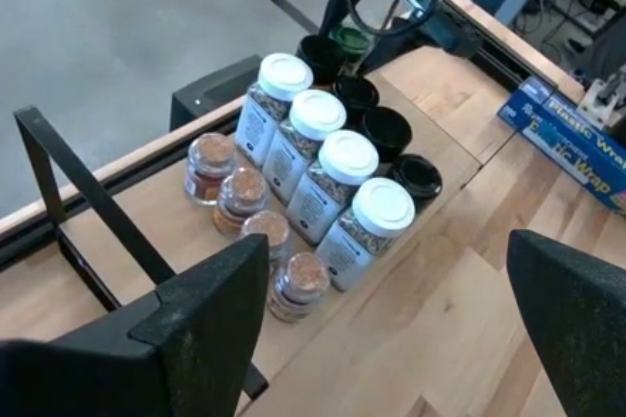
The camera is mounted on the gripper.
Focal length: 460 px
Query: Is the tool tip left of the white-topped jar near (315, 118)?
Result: no
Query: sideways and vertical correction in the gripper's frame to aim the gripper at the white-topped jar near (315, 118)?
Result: 1.3 in to the left, 1.2 in down.
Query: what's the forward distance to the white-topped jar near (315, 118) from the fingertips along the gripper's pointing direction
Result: Approximately 10.2 in.
